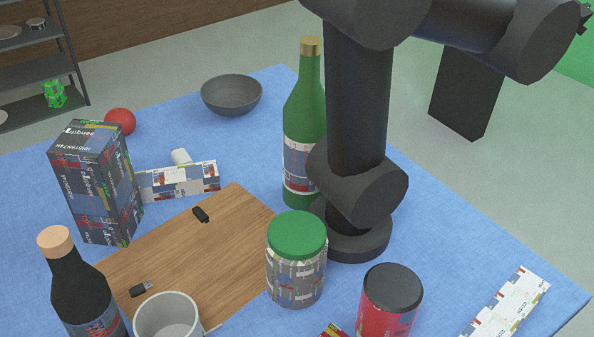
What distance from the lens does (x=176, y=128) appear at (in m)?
0.989

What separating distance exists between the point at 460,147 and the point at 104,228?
2.058 m

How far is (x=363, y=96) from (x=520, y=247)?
0.420 m

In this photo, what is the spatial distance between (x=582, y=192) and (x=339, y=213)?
1.959 meters

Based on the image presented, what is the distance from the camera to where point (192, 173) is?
834mm

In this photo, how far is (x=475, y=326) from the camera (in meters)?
0.627

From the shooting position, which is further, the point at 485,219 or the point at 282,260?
the point at 485,219

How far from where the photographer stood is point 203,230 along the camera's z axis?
0.785 meters

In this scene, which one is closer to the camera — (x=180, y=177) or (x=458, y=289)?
(x=458, y=289)

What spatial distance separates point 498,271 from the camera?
2.425ft

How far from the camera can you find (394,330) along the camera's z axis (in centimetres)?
58.7

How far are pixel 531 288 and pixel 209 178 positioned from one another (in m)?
0.532

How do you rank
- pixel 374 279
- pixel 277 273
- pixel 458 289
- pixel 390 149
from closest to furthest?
pixel 374 279, pixel 277 273, pixel 458 289, pixel 390 149

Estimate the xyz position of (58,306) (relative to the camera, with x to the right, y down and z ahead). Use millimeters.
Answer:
(-257, 149, 514)

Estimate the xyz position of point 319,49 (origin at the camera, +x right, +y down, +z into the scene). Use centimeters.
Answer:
(3.1, -16.3, 65.2)

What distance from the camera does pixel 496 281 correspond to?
725 mm

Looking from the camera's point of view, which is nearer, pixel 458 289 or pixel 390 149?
pixel 458 289

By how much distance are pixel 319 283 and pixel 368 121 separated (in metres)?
0.236

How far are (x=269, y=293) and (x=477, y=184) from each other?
70.28 inches

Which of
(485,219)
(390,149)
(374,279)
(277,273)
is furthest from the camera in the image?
(390,149)

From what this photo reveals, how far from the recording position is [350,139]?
23.84 inches

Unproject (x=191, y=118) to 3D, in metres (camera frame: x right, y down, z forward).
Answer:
(-0.226, -0.107, 1.018)

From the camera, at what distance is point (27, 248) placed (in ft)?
2.460
